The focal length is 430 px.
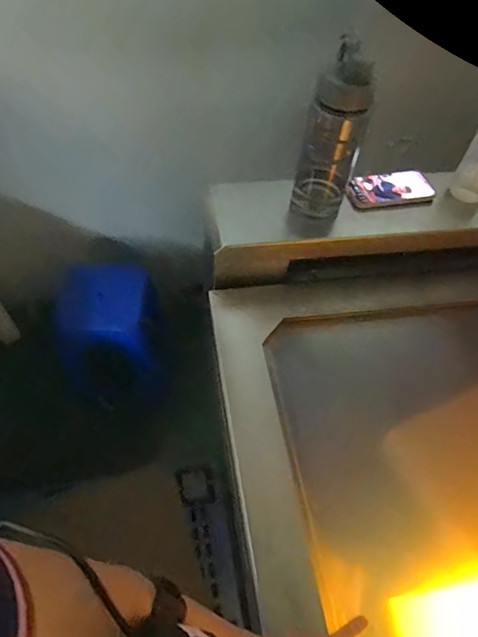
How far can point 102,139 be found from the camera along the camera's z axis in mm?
1635

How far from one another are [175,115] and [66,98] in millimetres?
408

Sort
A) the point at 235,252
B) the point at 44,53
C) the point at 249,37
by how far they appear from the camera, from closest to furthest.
1. the point at 235,252
2. the point at 44,53
3. the point at 249,37

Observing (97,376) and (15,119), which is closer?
(15,119)

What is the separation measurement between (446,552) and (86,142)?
1.66m

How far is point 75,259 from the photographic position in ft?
5.71

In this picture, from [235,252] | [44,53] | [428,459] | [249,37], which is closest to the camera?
[235,252]

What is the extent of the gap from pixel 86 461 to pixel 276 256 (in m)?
1.22

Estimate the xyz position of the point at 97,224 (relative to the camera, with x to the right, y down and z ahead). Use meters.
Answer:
(-0.583, -0.389, 1.769)

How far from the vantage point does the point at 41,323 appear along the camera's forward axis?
1.76m

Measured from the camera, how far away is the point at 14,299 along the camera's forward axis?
5.460 ft

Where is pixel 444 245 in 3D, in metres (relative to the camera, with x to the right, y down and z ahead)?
(0.375, -0.134, 0.782)

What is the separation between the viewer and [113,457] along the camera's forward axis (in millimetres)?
1560

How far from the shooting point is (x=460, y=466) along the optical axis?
80.7 cm

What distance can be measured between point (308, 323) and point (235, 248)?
18.9 cm

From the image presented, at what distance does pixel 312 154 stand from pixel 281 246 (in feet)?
0.52

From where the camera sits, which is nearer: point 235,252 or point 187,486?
point 235,252

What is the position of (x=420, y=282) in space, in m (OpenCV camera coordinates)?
(0.352, -0.069, 0.831)

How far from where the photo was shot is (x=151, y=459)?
1.56 meters

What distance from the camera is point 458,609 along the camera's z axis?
805 mm

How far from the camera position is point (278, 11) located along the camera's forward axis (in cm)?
144.4

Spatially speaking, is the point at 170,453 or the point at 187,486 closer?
the point at 187,486

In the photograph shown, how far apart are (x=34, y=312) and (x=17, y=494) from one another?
0.69m
